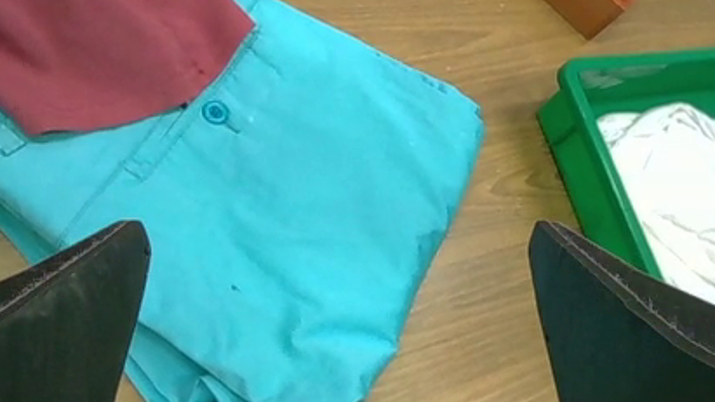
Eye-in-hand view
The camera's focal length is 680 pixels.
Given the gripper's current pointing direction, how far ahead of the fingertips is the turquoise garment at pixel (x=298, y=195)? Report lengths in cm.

I'd say 17.2 cm.

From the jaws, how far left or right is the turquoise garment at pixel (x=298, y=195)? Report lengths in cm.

3.6 cm left, approximately.

